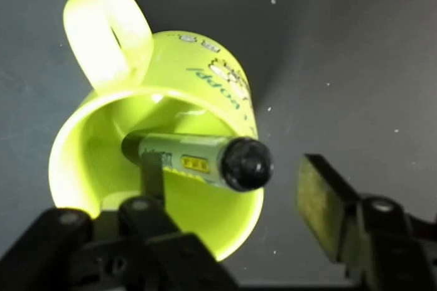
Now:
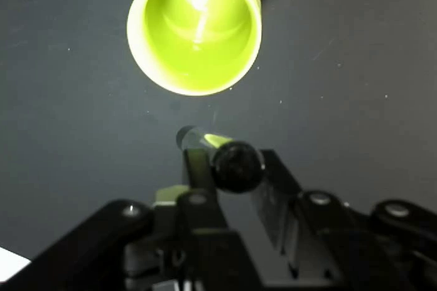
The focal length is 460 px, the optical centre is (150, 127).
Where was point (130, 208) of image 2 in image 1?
on the gripper
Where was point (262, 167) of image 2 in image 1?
on the gripper
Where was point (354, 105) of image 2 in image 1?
hidden
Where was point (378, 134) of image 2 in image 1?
out of view
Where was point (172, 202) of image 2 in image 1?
on the gripper
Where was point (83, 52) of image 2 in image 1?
[6, 173]
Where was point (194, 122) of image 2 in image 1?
hidden
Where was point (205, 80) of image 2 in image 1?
hidden
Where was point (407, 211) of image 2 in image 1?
on the gripper
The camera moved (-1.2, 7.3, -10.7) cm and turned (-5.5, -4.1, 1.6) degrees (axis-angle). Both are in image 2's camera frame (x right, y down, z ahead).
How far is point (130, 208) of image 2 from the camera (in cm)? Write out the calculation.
Same point in image 1: it moves with the camera, so can't triangulate
Estimated depth ≈ 11.8 cm
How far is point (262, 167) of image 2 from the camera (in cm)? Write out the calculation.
Same point in image 1: it moves with the camera, so can't triangulate
Estimated depth ≈ 15.5 cm
